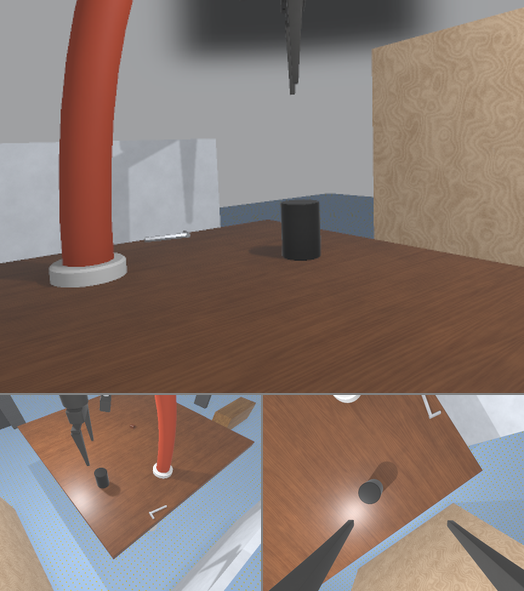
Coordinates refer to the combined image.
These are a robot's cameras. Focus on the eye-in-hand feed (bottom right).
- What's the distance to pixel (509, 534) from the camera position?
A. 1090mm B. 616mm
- A.
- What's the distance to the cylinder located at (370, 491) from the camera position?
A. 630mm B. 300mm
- B.
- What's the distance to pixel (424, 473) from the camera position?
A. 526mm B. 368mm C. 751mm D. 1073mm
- B.
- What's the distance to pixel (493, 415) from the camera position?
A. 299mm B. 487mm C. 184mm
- B.
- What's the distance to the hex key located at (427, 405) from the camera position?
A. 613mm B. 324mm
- B.
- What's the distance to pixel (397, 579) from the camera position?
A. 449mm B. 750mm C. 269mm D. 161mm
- B.
